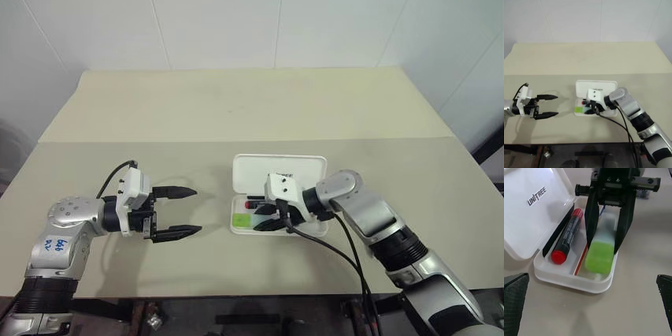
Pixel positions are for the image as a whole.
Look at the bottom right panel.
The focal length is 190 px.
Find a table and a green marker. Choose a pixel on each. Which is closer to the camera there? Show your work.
Table: pixel (595, 335), depth ≈ 17.3 cm
Green marker: pixel (599, 250), depth ≈ 20.3 cm
Compare the depths: 17.3 < 20.3
Closer to the camera: table
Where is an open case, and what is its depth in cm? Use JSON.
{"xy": [571, 278], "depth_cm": 19.6}
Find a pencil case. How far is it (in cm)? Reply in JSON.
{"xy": [523, 204], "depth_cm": 20.9}
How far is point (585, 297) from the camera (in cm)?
20.0
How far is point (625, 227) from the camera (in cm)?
20.8
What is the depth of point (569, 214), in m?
0.29
